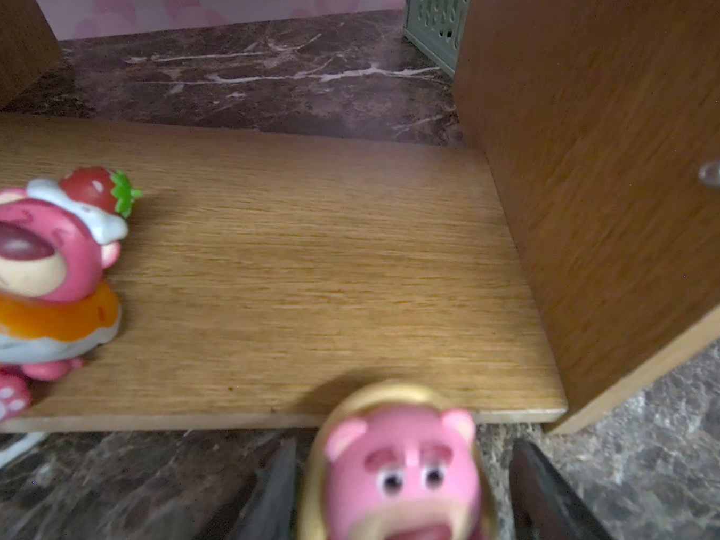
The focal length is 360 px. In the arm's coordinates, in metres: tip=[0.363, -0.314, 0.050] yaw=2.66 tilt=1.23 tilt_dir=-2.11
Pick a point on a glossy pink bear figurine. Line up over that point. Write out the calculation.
Glossy pink bear figurine: pixel (402, 498)
Going straight down, the gripper lands at: (405, 459)
Error right in the picture ≈ -0.004 m
Error up in the picture ≈ -0.012 m
Picture right, in the arm's axes = (cos(yaw), sin(yaw)) = (cos(2.66), sin(2.66)) = (-0.886, 0.463)
Picture up, in the arm's axes = (-sin(yaw), cos(yaw)) = (-0.463, -0.886)
Move = error right × picture right + error up × picture up = -0.004 × (-0.886, 0.463) + (-0.012) × (-0.463, -0.886) = (0.009, 0.009) m
New position = tip + move = (0.363, -0.314) + (0.009, 0.009) = (0.372, -0.305) m
Distance to move = √(0.009² + 0.009²) = 0.013 m
Lined up already (within 0.02 m)? 0.013 < 0.02, so yes
